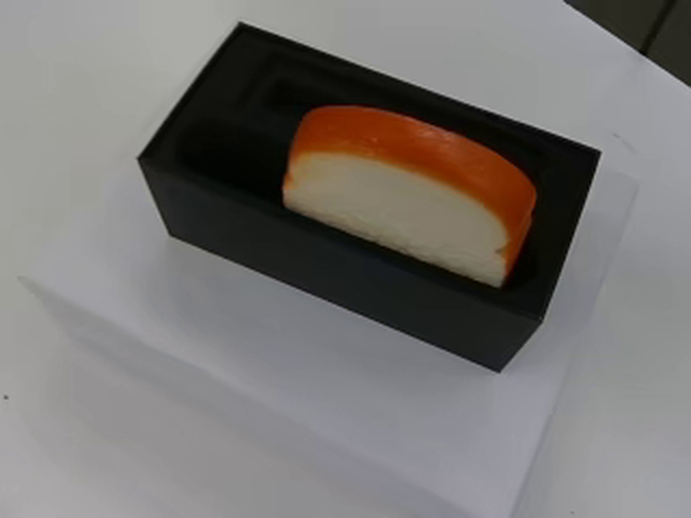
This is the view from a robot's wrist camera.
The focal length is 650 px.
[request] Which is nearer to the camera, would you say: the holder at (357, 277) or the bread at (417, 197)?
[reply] bread
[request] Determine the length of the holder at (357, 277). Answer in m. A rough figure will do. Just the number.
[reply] 0.19
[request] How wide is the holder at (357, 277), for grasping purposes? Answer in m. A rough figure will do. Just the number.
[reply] 0.11
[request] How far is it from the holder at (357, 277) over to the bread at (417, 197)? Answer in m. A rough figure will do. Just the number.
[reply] 0.07
